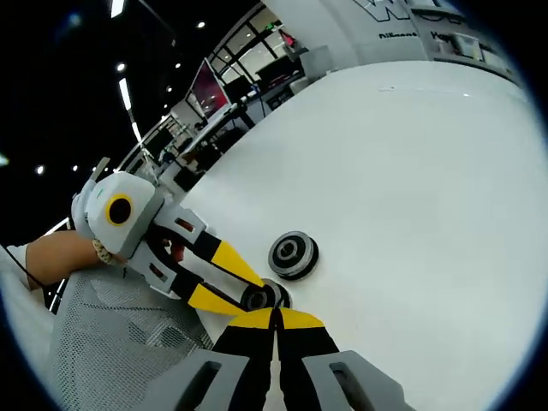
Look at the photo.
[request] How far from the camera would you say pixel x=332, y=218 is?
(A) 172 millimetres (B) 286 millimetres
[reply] (A) 172 millimetres
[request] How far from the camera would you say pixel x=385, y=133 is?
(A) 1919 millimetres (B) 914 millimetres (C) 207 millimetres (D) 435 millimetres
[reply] (C) 207 millimetres
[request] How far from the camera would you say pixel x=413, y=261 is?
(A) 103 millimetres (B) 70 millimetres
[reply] (A) 103 millimetres
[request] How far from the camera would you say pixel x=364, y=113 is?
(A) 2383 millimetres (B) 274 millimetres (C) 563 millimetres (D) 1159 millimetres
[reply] (B) 274 millimetres
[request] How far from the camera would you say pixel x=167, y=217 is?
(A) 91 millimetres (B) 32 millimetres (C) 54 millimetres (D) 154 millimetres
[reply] (D) 154 millimetres
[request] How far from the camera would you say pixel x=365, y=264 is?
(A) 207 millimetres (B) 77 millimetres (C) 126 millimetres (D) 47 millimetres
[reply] (C) 126 millimetres
